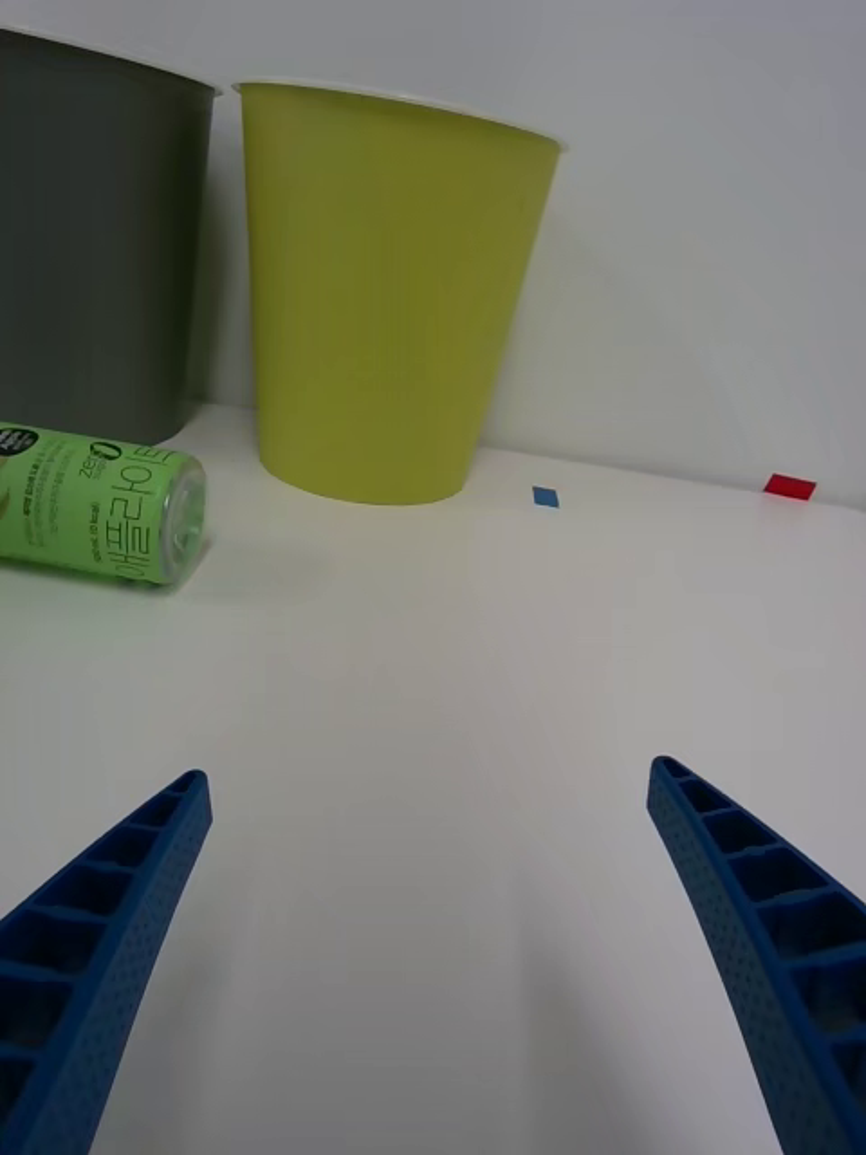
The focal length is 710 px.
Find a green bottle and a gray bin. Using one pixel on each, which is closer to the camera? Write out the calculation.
Green bottle: at (49, 498), depth ≈ 30.7 cm
Gray bin: at (100, 190), depth ≈ 39.7 cm
Compare the depths: 30.7 < 39.7
Closer to the camera: green bottle
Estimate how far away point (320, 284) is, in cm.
40.6
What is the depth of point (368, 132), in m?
0.358
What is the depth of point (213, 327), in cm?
58.9
